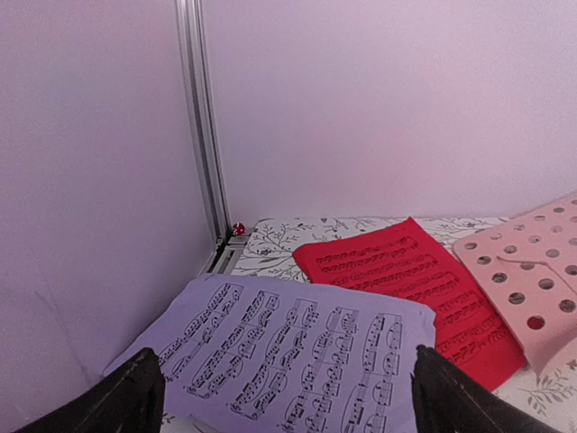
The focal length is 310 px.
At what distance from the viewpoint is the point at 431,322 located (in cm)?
27.5

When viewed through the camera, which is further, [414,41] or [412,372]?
[414,41]

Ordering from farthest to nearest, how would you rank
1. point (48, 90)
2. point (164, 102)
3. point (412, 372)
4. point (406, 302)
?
point (164, 102) → point (406, 302) → point (412, 372) → point (48, 90)

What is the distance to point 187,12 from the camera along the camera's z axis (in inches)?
15.33

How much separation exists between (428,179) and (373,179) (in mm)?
94

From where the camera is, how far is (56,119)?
0.666 ft

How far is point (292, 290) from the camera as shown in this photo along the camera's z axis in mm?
346

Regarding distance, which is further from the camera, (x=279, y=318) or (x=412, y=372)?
(x=279, y=318)

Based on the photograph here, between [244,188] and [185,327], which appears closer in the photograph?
[185,327]

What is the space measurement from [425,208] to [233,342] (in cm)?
37.9

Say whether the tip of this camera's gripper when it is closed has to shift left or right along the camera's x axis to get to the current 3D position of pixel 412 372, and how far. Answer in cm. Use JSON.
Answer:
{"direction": "right", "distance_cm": 11.1}

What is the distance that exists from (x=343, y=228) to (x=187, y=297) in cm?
26.2

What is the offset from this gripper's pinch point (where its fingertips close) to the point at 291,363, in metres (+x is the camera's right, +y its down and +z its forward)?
(0.005, 0.087, 0.167)

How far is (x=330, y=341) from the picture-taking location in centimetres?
28.0

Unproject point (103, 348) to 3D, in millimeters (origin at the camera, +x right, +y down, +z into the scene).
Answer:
(-183, 136, 250)

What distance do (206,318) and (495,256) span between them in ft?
1.203

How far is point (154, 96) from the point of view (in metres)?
0.354

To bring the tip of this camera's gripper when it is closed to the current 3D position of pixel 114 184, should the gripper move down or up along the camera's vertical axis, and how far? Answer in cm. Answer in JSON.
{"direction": "up", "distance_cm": 8.1}

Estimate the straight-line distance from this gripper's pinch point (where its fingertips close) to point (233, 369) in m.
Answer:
0.196

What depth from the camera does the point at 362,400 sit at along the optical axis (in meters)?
0.214

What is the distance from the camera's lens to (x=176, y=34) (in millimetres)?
390

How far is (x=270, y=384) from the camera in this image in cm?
24.0

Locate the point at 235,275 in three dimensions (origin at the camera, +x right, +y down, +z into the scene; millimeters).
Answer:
(-64, 80, 382)

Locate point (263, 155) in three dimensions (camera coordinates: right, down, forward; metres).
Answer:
(-0.036, -0.093, 0.497)

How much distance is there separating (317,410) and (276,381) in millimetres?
48

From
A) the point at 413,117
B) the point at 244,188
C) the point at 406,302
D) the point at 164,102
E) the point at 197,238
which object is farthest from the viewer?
the point at 244,188

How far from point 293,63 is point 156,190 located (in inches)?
10.65
